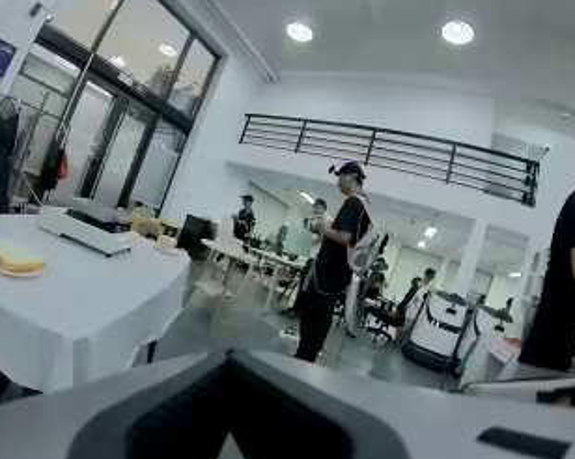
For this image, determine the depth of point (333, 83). ~604.3 centimetres.
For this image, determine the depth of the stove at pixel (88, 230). ~82.5 centimetres.
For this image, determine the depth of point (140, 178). ~483.2 centimetres.
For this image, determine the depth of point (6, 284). ~37.9 centimetres.
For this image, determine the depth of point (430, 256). ~691.6 centimetres.
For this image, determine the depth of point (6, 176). ~82.7 centimetres.
